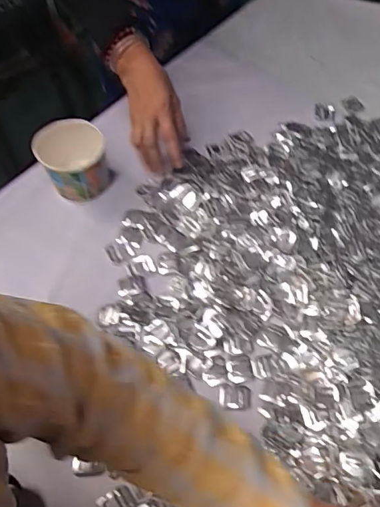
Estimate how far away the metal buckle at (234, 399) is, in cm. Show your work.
Edge pixels: (218, 397), (251, 397)
Physical span ≈ 3.9 cm
Span in the image = 251 − 218 = 33 px
Focal length ≈ 460 px
Depth = focal length × physical span / span in the image = 460 × 3.9 / 33 = 54.4 cm
